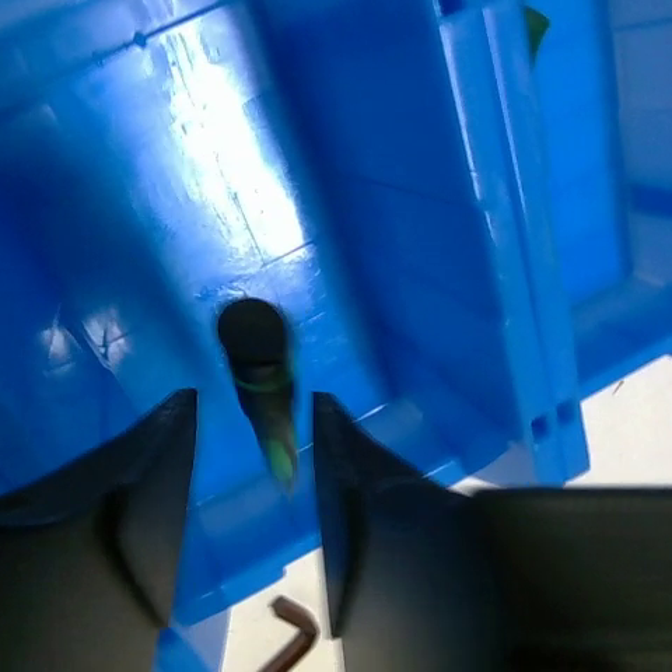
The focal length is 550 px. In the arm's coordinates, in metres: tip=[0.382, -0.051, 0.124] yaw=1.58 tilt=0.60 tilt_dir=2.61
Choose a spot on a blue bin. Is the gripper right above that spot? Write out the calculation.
Blue bin: pixel (493, 252)
Going straight down, the gripper lands at: (181, 294)
Gap right in the image ≈ 0.070 m
Gap up in the image ≈ 0.037 m
Image right, in the arm's axes = (cos(yaw), sin(yaw)) = (cos(1.58), sin(1.58)) = (-0.009, 1.000)
Image up, in the arm's axes = (-sin(yaw), cos(yaw)) = (-1.000, -0.009)
Move = gap right × image right + gap up × image up = 0.070 × (-0.009, 1.000) + 0.037 × (-1.000, -0.009) = (-0.038, 0.070) m
Target = tip + move = (0.382, -0.051) + (-0.038, 0.070) = (0.344, 0.019) m
Distance to move = √((-0.038)² + 0.070²) = 0.080 m
Lined up (within 0.02 m)? 0.080 ≥ 0.02, so no
